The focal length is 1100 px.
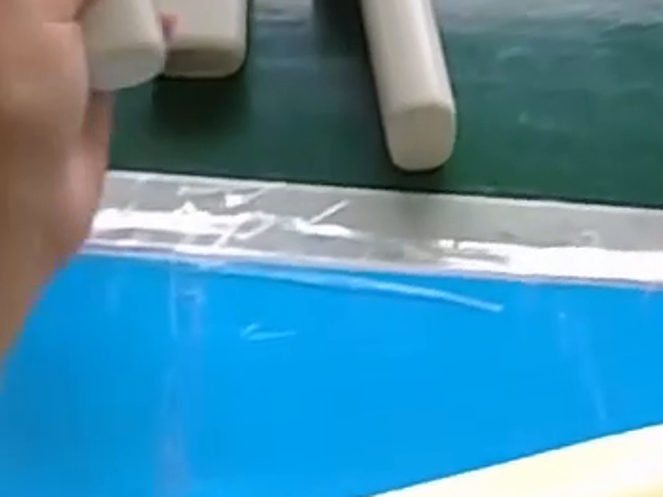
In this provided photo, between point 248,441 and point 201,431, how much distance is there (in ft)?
0.053

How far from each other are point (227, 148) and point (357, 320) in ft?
0.348

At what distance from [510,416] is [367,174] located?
12.4 centimetres

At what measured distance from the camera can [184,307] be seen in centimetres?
40.0

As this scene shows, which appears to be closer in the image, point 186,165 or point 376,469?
point 376,469

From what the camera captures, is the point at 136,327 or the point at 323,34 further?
the point at 323,34

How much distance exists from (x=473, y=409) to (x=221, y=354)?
0.296ft

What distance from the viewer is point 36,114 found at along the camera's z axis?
11.81 inches

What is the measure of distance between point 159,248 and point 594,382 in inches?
6.46

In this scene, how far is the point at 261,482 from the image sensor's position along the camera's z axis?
1.234 feet

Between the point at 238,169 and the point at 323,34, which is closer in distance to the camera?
the point at 238,169

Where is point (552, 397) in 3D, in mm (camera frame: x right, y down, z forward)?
(77, 52, 382)

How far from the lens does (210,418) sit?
1.260ft

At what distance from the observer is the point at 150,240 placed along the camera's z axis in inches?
16.34

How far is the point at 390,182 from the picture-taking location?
0.451m

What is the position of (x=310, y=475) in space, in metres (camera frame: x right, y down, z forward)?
(-0.007, 0.077, 0.380)

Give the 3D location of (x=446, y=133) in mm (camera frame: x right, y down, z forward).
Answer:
(45, -45, 431)

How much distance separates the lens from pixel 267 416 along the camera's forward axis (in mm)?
387

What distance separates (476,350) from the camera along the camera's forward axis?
39.4 cm

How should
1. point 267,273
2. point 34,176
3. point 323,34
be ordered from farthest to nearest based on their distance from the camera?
point 323,34, point 267,273, point 34,176

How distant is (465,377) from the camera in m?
0.392

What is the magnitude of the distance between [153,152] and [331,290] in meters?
0.102

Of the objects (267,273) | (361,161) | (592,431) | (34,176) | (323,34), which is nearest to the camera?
(34,176)
